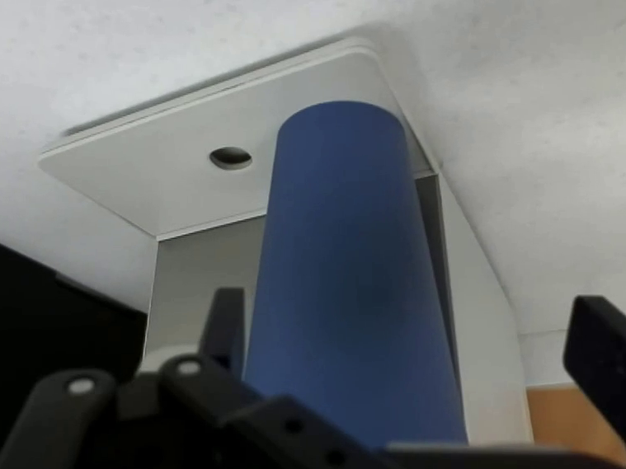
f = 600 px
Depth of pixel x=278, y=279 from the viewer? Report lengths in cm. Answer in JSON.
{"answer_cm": 22.2}
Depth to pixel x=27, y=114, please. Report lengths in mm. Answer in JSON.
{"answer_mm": 300}
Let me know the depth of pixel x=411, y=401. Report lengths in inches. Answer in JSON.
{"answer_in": 7.5}
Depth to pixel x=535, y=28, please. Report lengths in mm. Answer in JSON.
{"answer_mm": 251}
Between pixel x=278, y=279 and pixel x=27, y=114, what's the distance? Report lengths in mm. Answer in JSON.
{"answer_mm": 170}
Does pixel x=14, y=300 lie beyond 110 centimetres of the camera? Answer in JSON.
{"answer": false}
